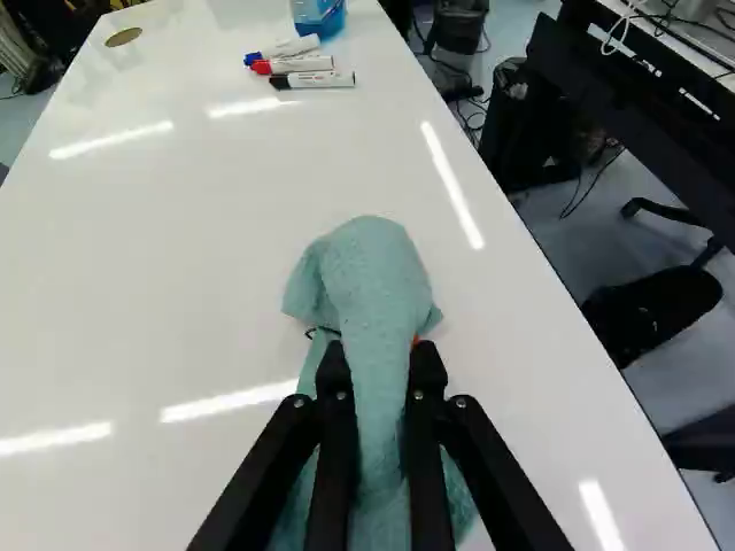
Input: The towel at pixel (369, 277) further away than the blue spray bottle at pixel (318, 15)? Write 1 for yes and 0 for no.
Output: 0
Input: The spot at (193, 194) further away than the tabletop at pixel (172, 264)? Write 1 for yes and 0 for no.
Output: 1
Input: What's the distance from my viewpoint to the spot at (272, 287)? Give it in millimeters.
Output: 239 millimeters
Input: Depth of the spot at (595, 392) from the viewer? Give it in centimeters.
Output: 19.1 centimeters
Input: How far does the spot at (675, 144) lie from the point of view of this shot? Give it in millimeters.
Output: 453 millimeters
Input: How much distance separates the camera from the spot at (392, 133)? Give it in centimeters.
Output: 32.9 centimeters
